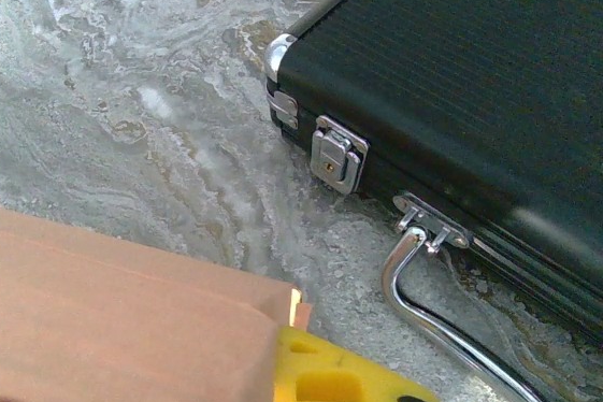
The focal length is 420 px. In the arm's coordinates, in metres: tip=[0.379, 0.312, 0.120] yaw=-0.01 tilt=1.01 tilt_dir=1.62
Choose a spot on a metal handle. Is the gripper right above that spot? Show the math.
Metal handle: at (439, 329)
Where the gripper would land: (289, 399)
Error right in the image ≈ 0.064 m
Error up in the image ≈ 0.024 m
Image right, in the arm's axes = (cos(yaw), sin(yaw)) = (cos(-0.01), sin(-0.01)) = (1.000, -0.010)
Image up, in the arm's axes = (-sin(yaw), cos(yaw)) = (0.010, 1.000)
Move = error right × image right + error up × image up = 0.064 × (1.000, -0.010) + 0.024 × (0.010, 1.000) = (0.064, 0.023) m
Goal = tip + move = (0.379, 0.312) + (0.064, 0.023) = (0.443, 0.335) m
Distance to move = √(0.064² + 0.023²) = 0.068 m
Lined up (within 0.02 m)? 0.068 ≥ 0.02, so no
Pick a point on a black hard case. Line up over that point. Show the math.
Black hard case: at (456, 52)
Where the gripper would land: (289, 399)
Error right in the image ≈ 0.080 m
Error up in the image ≈ 0.123 m
Image right, in the arm's axes = (cos(yaw), sin(yaw)) = (cos(-0.01), sin(-0.01)) = (1.000, -0.010)
Image up, in the arm's axes = (-sin(yaw), cos(yaw)) = (0.010, 1.000)
Move = error right × image right + error up × image up = 0.080 × (1.000, -0.010) + 0.123 × (0.010, 1.000) = (0.081, 0.122) m
Goal = tip + move = (0.379, 0.312) + (0.081, 0.122) = (0.460, 0.434) m
Distance to move = √(0.081² + 0.122²) = 0.146 m
Lined up already (within 0.02 m)? 0.146 ≥ 0.02, so no
